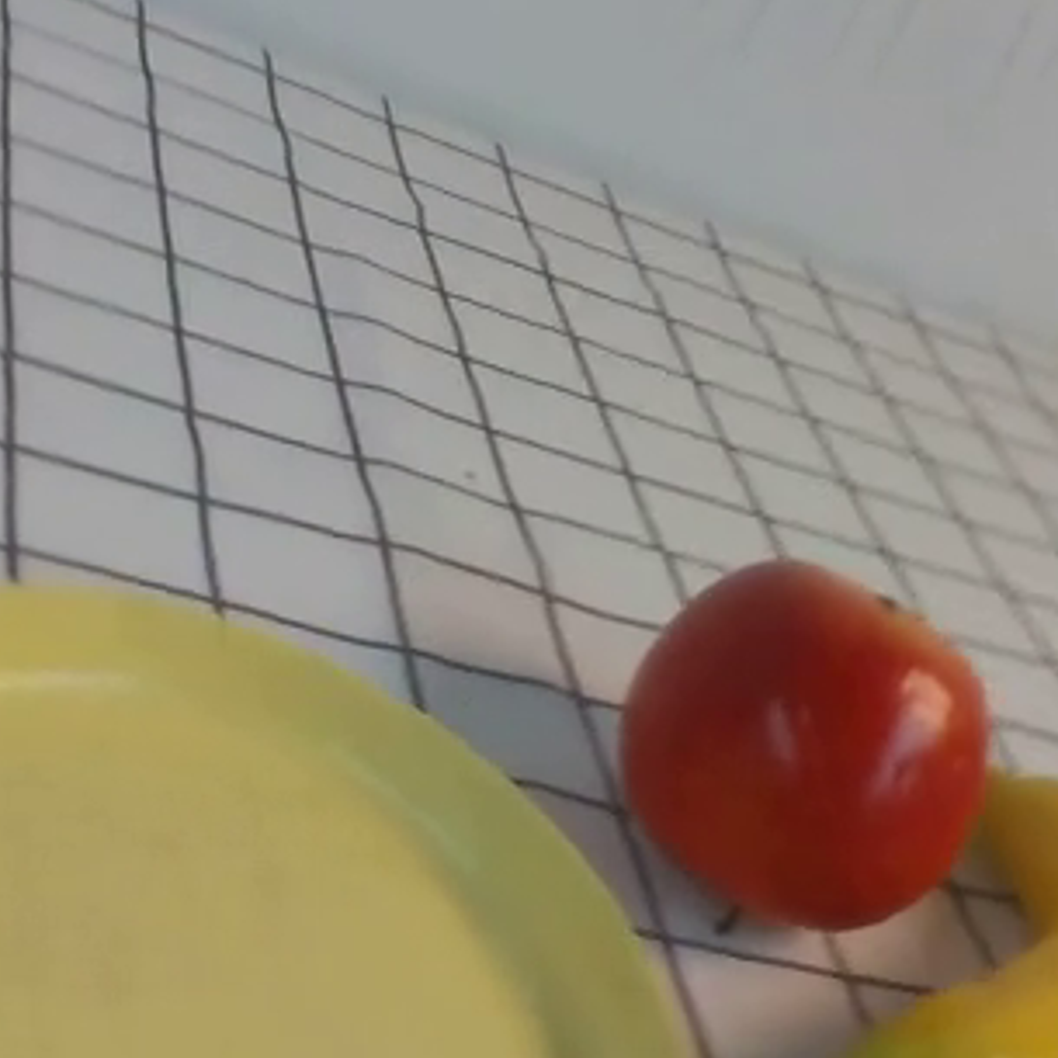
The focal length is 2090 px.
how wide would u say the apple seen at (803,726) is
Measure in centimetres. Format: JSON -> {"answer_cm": 7.5}
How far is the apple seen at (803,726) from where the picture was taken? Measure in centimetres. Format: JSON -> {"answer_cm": 41.9}
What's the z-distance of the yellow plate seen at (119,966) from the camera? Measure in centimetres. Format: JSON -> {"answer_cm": 36.0}
